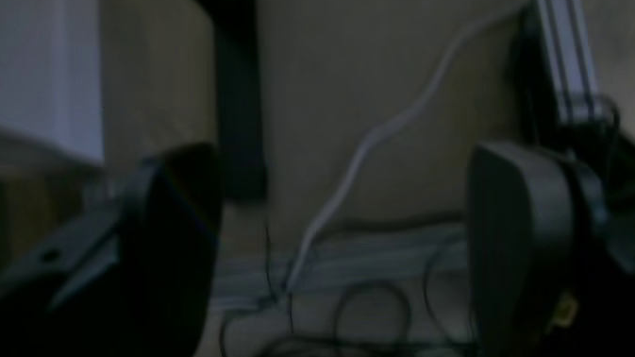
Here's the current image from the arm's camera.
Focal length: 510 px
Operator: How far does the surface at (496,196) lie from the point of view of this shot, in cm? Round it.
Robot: ~9cm.
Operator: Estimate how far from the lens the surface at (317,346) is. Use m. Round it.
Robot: ~0.88m.
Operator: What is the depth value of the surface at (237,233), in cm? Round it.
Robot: ~92cm.
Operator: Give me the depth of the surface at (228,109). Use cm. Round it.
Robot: ~94cm.
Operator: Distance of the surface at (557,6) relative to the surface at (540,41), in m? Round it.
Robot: ~0.06m.
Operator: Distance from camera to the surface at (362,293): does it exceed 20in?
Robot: Yes.
